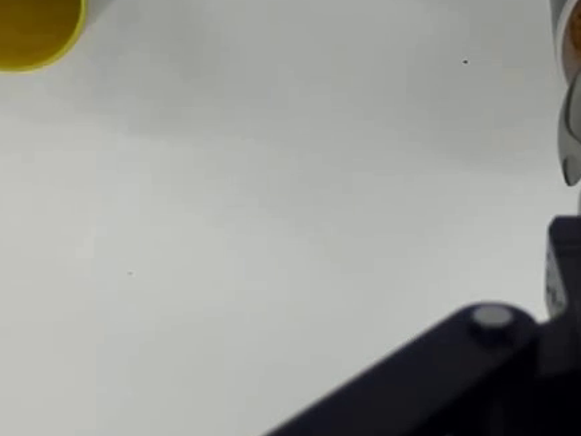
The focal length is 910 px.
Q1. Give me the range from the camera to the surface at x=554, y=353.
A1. 118 mm

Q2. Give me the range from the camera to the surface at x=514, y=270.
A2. 541 mm

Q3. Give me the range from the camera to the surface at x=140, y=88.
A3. 514 mm

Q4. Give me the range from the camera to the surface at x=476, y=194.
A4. 513 mm

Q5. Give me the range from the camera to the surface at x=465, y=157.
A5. 500 mm

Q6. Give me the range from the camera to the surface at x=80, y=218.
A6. 576 mm

